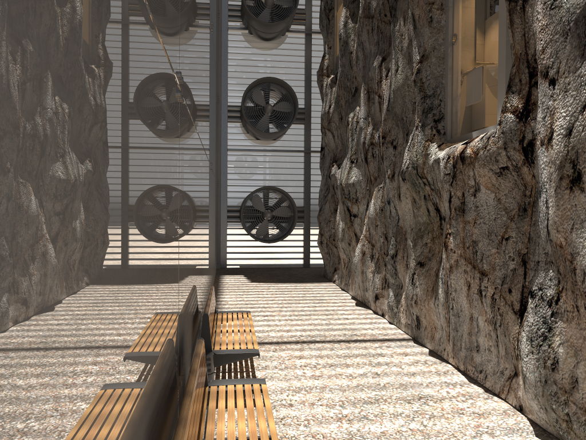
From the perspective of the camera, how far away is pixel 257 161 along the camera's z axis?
15416 mm

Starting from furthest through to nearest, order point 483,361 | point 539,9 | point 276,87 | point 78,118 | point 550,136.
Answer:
point 276,87, point 483,361, point 539,9, point 550,136, point 78,118

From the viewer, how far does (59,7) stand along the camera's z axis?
945 millimetres

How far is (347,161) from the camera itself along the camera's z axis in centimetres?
1060

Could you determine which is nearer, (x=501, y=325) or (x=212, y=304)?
(x=501, y=325)

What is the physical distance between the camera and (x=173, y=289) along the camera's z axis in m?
2.92

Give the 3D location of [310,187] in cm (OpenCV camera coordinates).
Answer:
(54, -102, 1572)

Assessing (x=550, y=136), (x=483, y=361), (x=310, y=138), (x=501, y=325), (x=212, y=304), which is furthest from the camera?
(x=310, y=138)

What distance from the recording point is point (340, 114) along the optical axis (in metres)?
11.7

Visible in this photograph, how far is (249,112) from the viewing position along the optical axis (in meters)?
15.2

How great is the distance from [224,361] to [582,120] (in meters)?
3.53

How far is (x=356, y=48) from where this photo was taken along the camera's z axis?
32.8 feet

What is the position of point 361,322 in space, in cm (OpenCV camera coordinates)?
(107, 161, 797)

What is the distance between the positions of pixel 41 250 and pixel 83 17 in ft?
1.79

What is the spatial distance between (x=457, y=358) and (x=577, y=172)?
2.78 metres

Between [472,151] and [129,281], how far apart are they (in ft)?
14.0

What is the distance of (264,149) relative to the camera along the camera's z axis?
15.4 metres

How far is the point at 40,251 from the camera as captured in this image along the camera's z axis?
857 mm

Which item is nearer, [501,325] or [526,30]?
[526,30]

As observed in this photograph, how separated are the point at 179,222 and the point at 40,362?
244cm

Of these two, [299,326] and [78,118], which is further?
[299,326]

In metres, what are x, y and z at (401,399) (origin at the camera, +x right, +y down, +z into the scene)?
(1.01, 1.67, 4.72)

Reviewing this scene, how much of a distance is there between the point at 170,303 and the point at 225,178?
12.8 metres
